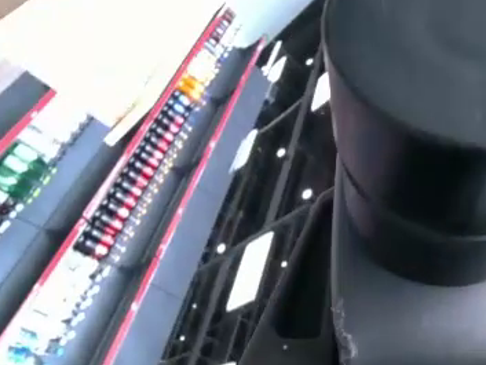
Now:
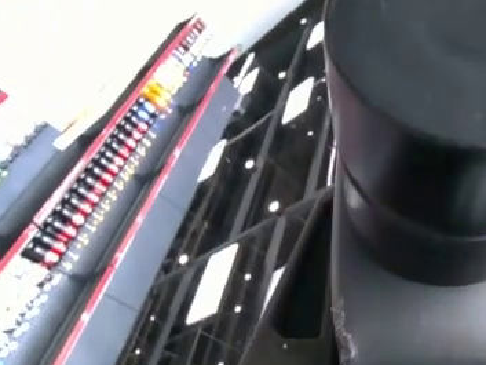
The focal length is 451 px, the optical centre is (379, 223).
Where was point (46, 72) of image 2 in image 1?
[94, 68]
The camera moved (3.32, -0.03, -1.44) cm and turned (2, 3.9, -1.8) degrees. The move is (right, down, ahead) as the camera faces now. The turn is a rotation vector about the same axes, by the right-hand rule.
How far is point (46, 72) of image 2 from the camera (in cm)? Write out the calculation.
Same point in image 1: (94, 68)
Lens distortion: too large to triangulate
Depth ≈ 76.2 cm
